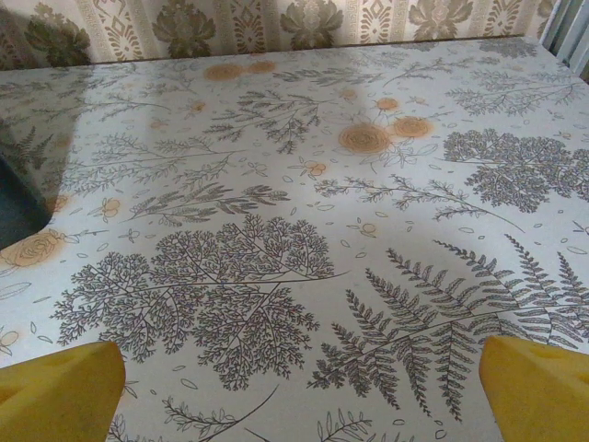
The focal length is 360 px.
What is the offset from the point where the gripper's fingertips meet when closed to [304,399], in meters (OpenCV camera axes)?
(0.002, 0.044, 0.066)

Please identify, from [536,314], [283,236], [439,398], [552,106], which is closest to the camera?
[439,398]

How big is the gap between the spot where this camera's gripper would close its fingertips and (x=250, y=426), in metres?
0.083

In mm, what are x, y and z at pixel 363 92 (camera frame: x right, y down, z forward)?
(61, -119, 333)

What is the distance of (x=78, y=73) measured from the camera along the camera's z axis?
1.280 ft

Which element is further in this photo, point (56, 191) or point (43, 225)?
point (56, 191)

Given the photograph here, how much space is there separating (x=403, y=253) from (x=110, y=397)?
0.165 metres

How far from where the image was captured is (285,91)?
1.120ft

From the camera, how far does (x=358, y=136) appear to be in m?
0.288

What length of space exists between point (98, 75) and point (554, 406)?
0.458 m

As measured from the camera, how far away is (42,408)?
0.217 feet

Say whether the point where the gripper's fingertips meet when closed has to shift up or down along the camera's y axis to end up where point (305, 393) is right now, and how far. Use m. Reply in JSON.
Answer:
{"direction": "down", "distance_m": 0.042}

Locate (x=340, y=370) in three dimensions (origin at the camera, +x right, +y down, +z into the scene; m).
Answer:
(0.020, 0.070, 0.167)

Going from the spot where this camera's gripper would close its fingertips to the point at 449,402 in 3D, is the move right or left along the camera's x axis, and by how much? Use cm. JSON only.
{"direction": "right", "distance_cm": 6.5}

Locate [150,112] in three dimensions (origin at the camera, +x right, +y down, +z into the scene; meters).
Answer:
(-0.135, -0.099, 0.329)

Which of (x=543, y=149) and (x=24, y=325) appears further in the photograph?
(x=543, y=149)

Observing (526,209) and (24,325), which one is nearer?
(24,325)

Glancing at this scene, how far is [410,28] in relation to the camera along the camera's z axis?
404mm

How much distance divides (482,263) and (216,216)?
16.4cm

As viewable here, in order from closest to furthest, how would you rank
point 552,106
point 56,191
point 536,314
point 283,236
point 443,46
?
1. point 536,314
2. point 283,236
3. point 56,191
4. point 552,106
5. point 443,46

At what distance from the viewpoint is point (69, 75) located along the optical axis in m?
0.390

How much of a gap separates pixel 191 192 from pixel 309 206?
3.32 inches

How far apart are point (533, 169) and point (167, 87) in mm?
330

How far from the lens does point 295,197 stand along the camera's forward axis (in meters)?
0.245

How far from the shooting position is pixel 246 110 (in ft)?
1.056

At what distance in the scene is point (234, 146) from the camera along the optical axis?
28.7 cm

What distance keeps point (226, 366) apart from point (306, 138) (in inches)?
7.27
